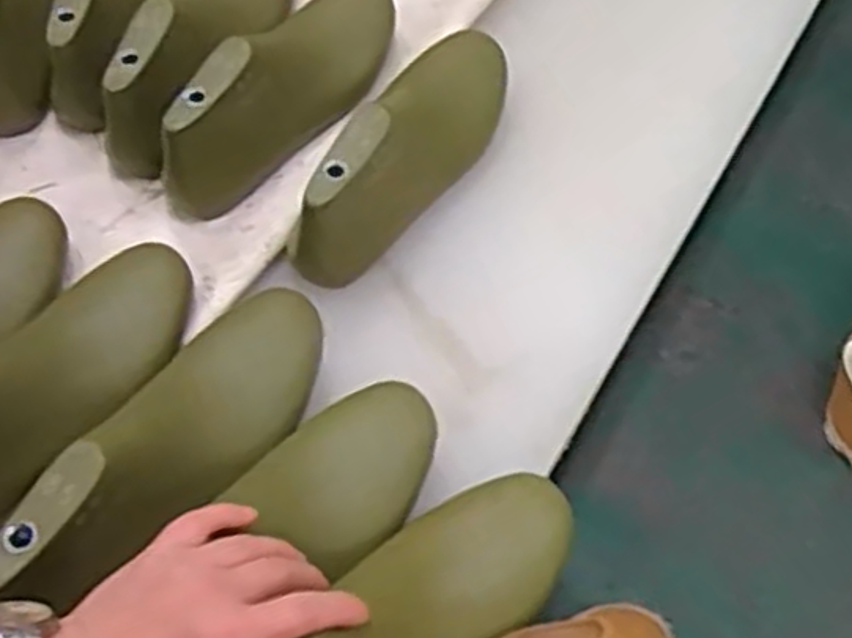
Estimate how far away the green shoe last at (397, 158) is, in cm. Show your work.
Endpoints: (289, 264), (504, 53)
True span ≈ 21.1 cm
Apparent span = √((504 − 289)² + (264 − 53)²) = 301 px
Focal length ≈ 1060 px
Depth = focal length × true span / apparent span = 1060 × 21.1 / 301 = 74.3 cm
